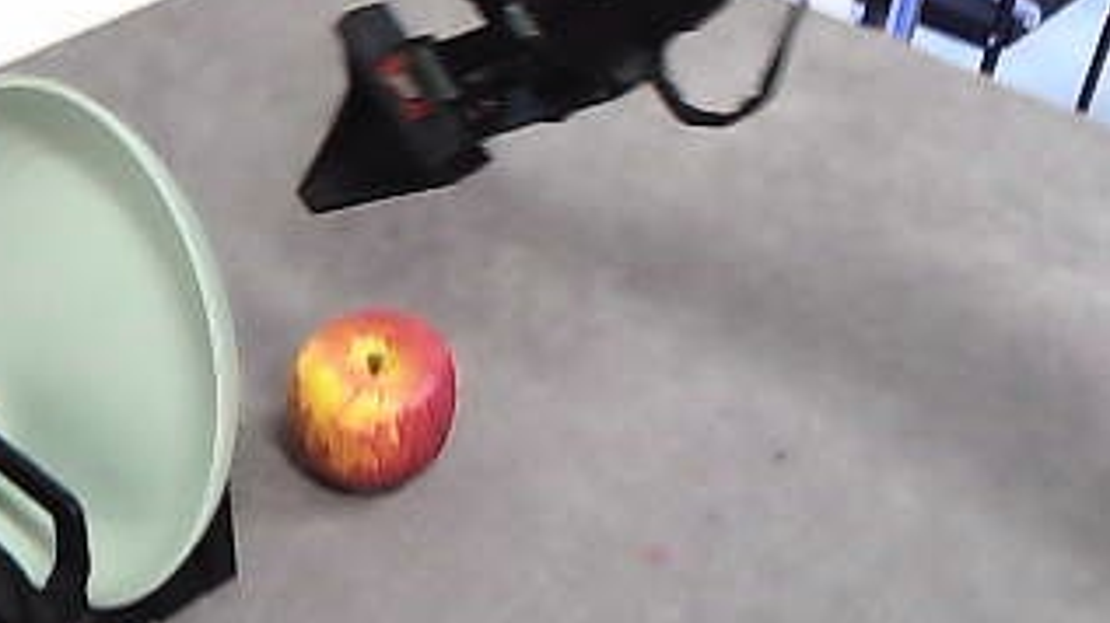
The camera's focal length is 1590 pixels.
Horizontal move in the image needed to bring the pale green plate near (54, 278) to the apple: right.
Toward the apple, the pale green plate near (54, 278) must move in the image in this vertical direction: down.
